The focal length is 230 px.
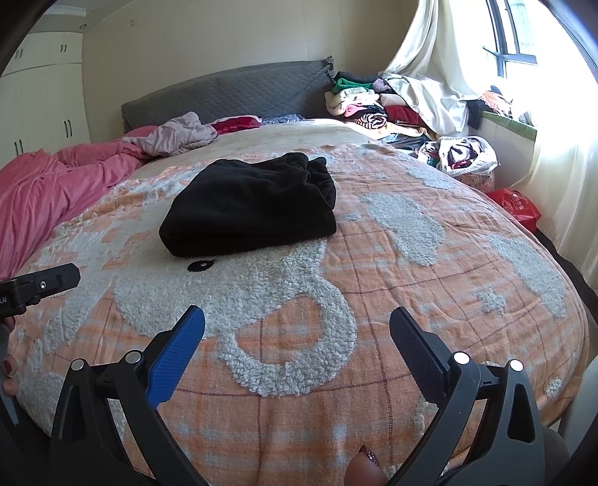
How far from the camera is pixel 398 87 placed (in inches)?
52.58

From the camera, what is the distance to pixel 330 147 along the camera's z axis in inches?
26.18

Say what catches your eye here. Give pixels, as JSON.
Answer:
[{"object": "red bag", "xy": [516, 208]}]

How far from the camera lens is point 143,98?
1.62m

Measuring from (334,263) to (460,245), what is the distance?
0.15m

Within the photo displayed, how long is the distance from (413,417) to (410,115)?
5.979ft

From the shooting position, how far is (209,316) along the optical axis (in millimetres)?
170

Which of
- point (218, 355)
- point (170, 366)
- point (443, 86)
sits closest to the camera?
point (170, 366)

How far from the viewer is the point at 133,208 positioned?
408 mm

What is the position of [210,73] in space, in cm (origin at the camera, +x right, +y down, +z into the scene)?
(-87.6, -173.6, 171.5)

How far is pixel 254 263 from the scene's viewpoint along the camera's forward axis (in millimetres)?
215

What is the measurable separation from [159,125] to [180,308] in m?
2.35

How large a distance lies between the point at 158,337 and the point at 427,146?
167.2 centimetres

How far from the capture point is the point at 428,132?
4.572ft

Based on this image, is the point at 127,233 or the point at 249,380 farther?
the point at 127,233

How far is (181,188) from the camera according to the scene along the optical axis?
471 millimetres

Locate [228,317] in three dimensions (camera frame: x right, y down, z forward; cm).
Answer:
(-5.4, 5.7, 16.8)

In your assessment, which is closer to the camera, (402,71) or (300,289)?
(300,289)
